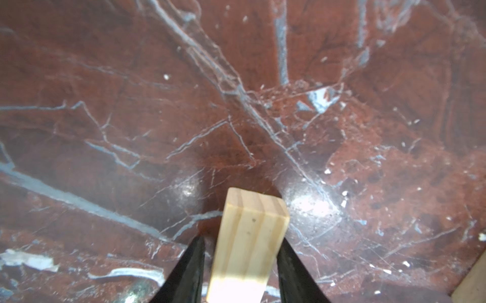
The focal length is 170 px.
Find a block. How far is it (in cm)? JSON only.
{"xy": [255, 219], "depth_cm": 7.4}
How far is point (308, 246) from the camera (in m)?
0.10
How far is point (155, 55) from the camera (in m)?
0.07
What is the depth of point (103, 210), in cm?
9.1
